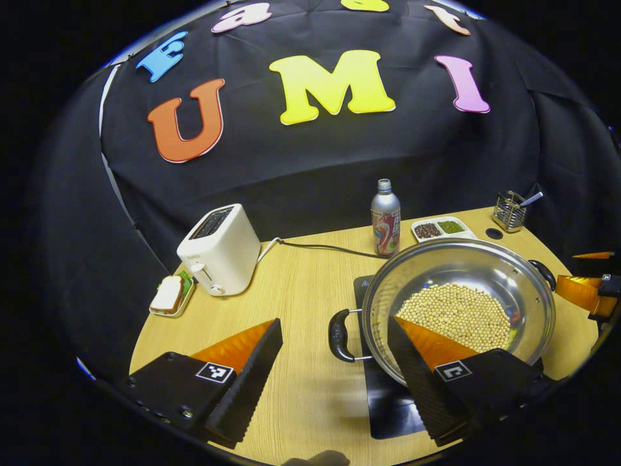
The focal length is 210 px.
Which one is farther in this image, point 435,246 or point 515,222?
point 515,222

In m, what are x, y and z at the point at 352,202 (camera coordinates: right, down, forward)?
(0.123, -0.103, 0.603)

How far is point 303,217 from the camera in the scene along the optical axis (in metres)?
0.632

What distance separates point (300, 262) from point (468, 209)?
0.639 meters

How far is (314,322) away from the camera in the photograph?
334 millimetres

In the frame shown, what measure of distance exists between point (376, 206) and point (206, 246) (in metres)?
0.341

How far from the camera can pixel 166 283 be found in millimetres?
468

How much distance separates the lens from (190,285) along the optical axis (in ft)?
1.554

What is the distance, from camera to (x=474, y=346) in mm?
161

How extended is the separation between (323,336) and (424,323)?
0.539 feet

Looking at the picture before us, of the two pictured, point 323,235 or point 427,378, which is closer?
point 427,378

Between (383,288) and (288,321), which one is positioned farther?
(288,321)

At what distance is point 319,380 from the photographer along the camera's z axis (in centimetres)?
23.2

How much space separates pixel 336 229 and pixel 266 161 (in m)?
0.319

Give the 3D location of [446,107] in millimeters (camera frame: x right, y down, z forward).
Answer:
(398, -451, 424)

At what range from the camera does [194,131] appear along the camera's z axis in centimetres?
49.8

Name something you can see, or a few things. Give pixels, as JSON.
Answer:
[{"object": "induction cooktop", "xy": [388, 394]}]

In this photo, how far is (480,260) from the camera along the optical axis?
23.9 cm
